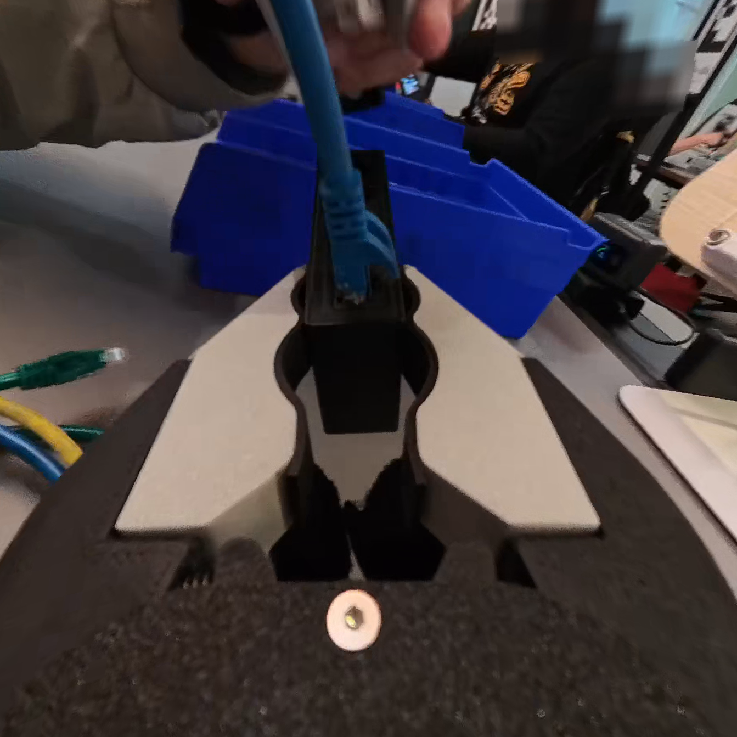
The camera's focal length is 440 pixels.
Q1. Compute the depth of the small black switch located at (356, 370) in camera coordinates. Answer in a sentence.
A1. From the viewpoint of this photo, the small black switch located at (356, 370) is 11.2 cm away.

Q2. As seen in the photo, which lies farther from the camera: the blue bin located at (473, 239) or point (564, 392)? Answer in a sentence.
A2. In this photo, of the blue bin located at (473, 239) and point (564, 392), the more distant one is the blue bin located at (473, 239).

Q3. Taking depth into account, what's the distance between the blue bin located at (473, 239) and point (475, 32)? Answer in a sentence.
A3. The estimated distance from point (475, 32) to the blue bin located at (473, 239) is 112.3 cm.

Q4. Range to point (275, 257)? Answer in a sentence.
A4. In this image, the depth of point (275, 257) is roughly 28.9 cm.

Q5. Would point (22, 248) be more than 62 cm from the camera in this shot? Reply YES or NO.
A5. NO

